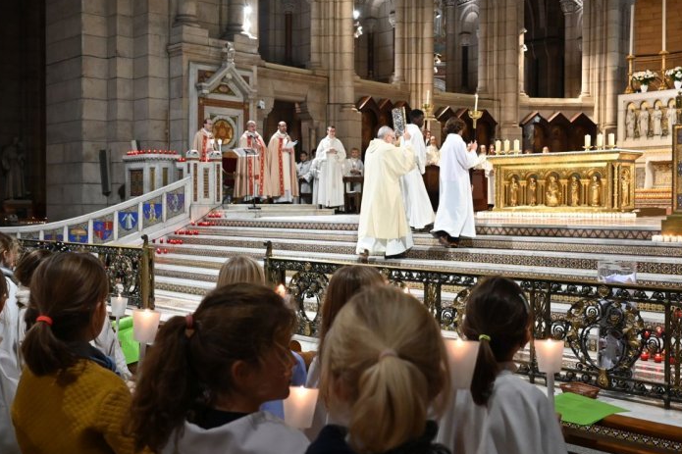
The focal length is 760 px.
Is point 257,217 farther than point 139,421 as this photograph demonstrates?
Yes

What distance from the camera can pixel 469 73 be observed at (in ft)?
85.5

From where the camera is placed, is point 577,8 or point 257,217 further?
point 577,8

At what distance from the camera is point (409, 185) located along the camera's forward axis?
11.4 metres

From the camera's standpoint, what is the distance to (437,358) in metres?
1.37

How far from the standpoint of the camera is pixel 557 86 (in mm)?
29513

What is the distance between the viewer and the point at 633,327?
5.57 metres

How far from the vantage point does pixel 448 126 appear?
10049 millimetres

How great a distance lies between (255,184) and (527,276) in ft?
38.4

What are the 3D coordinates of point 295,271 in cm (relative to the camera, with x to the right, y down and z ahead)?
(-42, 41, 699)

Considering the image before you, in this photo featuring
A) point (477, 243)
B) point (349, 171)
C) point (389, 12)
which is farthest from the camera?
point (389, 12)

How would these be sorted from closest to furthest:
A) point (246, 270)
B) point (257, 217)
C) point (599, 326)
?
1. point (246, 270)
2. point (599, 326)
3. point (257, 217)

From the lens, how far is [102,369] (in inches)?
81.2

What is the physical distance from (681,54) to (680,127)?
22.4 metres

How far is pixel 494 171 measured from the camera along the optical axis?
50.6 feet

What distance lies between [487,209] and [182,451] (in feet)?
48.3

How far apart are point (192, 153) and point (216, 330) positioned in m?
13.8

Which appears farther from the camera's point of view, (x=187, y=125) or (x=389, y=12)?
(x=389, y=12)

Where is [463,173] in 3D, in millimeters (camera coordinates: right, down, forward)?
(1614, -717, 10184)

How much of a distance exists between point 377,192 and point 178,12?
8.59 m

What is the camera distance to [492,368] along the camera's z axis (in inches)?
88.9

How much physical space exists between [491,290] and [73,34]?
52.9 ft

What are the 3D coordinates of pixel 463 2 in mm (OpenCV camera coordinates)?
(4063, -7501, 25596)
